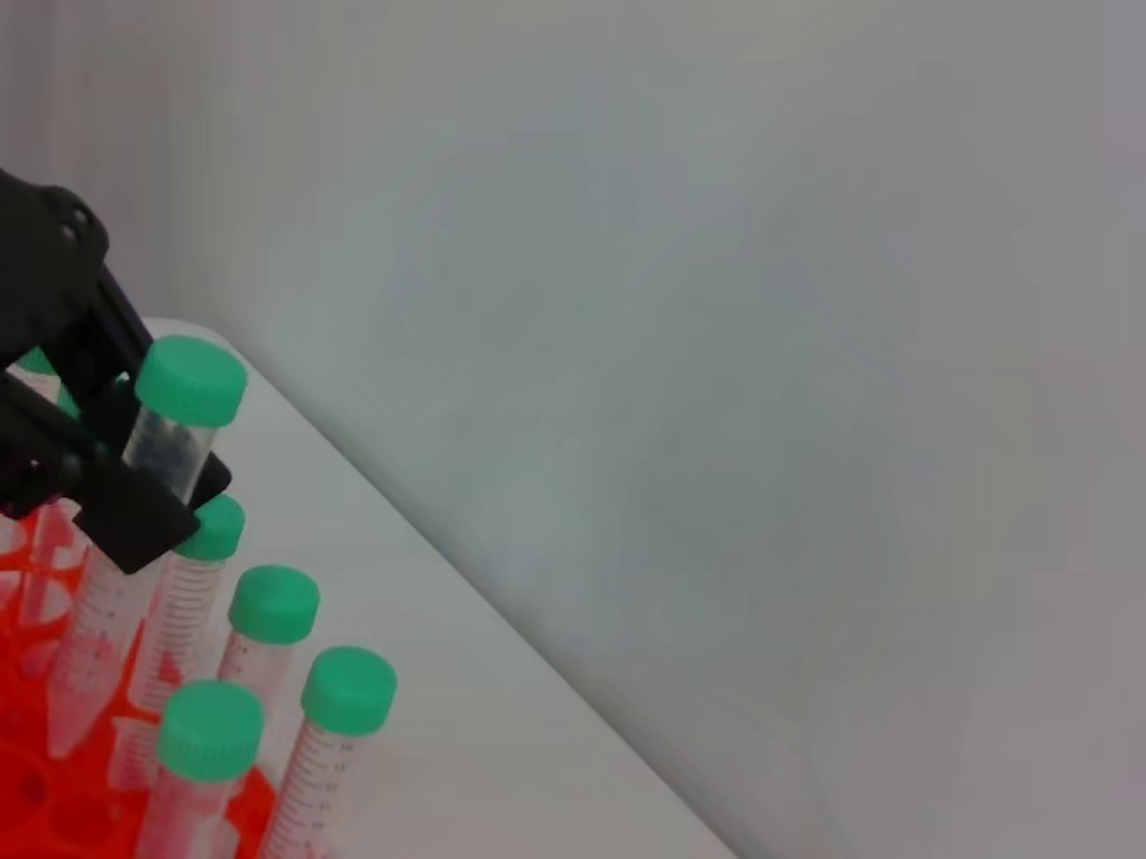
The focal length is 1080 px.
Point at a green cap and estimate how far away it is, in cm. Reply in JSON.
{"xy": [351, 684], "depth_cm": 23.9}
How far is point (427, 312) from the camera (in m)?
0.577
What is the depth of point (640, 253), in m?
0.475
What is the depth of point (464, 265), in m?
0.555
